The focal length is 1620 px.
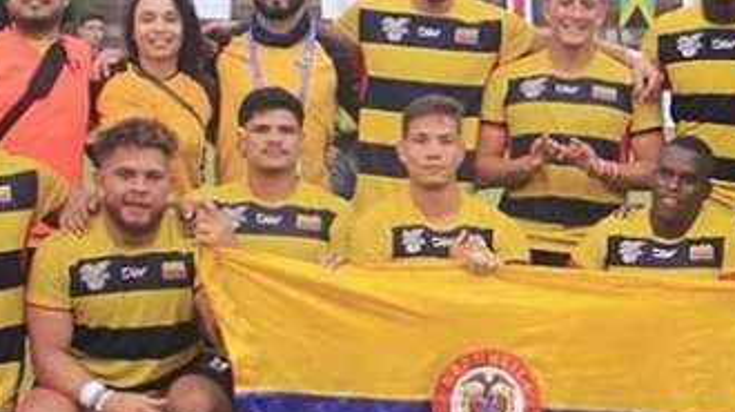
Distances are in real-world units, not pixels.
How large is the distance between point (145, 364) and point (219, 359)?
0.28m

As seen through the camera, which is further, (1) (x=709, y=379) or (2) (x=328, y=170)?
(2) (x=328, y=170)

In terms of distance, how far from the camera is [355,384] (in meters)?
5.28

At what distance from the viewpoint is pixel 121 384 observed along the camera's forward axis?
5395mm

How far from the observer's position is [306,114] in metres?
6.16

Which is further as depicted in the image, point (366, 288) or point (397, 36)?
point (397, 36)

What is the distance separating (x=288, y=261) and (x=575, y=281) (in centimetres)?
94

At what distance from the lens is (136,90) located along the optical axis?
612 cm

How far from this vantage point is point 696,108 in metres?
6.16

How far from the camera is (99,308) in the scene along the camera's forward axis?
535 cm

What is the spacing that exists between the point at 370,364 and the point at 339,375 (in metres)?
0.11

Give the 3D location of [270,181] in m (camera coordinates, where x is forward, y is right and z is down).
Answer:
(5.60, -0.33, -0.08)

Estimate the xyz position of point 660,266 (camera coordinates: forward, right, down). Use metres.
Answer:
(5.44, 0.99, 0.20)

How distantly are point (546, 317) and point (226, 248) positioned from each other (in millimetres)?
1068

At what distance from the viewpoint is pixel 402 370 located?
5.23m

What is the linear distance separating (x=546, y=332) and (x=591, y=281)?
23cm

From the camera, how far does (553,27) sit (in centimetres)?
609

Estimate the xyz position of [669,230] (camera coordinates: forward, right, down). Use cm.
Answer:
(546, 103, 8)

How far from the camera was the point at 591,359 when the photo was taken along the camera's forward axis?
5174 millimetres

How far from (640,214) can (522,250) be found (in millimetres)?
449

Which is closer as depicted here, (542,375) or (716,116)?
(542,375)
